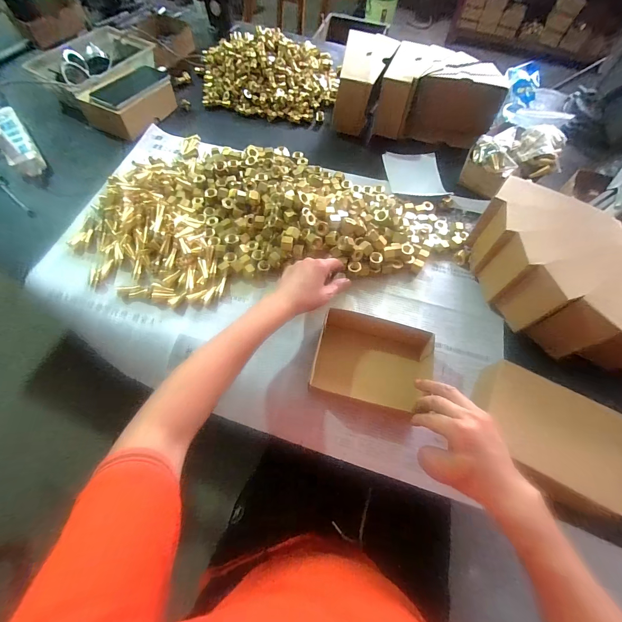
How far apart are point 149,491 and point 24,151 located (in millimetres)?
738

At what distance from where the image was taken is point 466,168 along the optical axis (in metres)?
0.60

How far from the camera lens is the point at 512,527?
0.29 meters

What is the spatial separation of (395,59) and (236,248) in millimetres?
528

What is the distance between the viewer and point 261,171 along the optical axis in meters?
0.57

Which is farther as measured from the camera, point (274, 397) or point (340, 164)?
point (340, 164)

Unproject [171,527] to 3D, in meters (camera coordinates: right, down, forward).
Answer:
(-0.112, 0.173, 0.240)

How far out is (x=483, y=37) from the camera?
2.02 meters

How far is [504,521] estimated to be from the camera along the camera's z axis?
0.29 meters

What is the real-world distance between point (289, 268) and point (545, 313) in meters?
0.36

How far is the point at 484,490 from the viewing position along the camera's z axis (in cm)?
29.6

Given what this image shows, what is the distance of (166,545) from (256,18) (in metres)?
2.91

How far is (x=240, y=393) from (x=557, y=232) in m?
0.50

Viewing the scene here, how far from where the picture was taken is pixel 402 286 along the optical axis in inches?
20.24

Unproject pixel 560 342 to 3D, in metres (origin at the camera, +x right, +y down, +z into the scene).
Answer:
(0.348, 0.044, 0.417)

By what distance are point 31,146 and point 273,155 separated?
0.50 m

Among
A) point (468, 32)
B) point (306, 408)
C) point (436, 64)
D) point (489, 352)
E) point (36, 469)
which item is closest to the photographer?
point (306, 408)

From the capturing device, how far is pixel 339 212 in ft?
1.66

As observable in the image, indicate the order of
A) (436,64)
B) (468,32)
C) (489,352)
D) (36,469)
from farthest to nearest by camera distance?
1. (468,32)
2. (36,469)
3. (436,64)
4. (489,352)

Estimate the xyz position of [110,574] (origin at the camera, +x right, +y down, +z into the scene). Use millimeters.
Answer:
(-133, 175, 199)

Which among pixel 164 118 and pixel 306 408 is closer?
pixel 306 408

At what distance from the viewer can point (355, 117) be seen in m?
0.65

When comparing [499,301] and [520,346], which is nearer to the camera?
[499,301]
